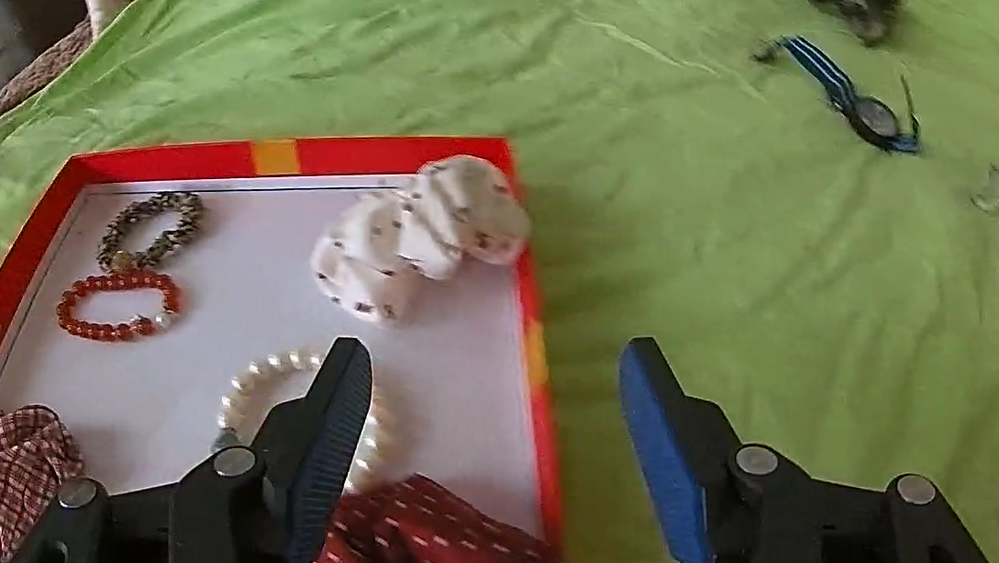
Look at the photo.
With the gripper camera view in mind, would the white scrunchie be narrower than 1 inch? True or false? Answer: False
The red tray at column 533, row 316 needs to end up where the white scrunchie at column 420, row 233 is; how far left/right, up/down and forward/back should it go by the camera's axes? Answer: 1.6 inches to the left, 1.2 inches up, 0.0 inches forward
